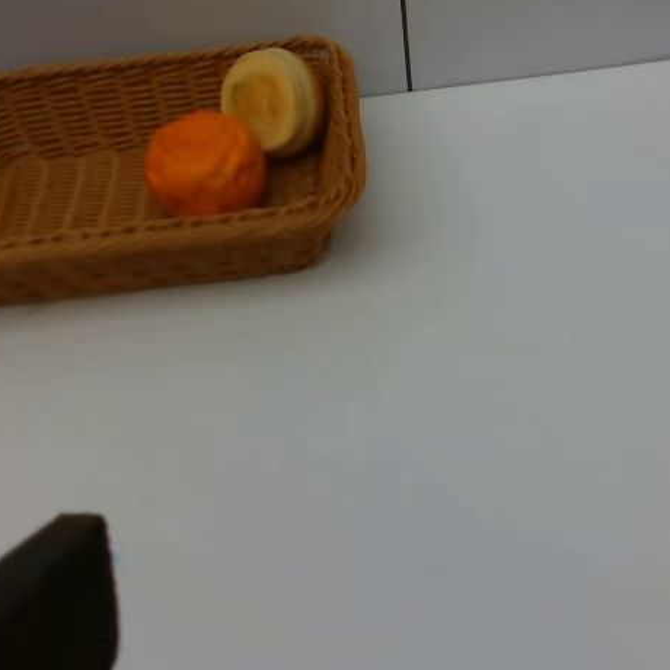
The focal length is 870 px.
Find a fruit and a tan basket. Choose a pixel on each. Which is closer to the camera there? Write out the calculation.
Fruit: pixel (204, 160), depth ≈ 52.8 cm
Tan basket: pixel (45, 211), depth ≈ 59.1 cm
Depths: 52.8 < 59.1
Closer: fruit
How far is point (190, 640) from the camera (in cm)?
38.6
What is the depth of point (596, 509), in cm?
41.5
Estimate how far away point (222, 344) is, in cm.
51.1
